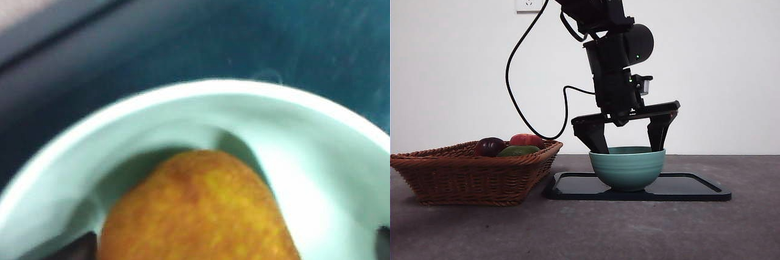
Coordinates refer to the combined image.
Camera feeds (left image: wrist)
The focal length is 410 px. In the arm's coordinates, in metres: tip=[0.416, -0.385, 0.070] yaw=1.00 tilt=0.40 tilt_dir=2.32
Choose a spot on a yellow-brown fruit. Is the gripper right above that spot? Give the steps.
Yellow-brown fruit: at (206, 255)
Spot straight below the gripper: (242, 240)
Error right in the image: about -0.011 m
Error up in the image: about -0.001 m
Image right, in the arm's axes = (cos(yaw), sin(yaw)) = (cos(1.00), sin(1.00)) = (0.540, 0.841)
Image up, in the arm's axes = (-sin(yaw), cos(yaw)) = (-0.841, 0.540)
Move = error right * image right + error up * image up = -0.011 * (0.540, 0.841) + (-0.001) * (-0.841, 0.540) = (-0.005, -0.010) m
Target = tip + move = (0.416, -0.385) + (-0.005, -0.010) = (0.411, -0.395) m
Distance to move = sqrt((-0.005)^2 + (-0.010)^2) = 0.011 m
Lined up (within 0.02 m)? 0.011 < 0.02, so yes
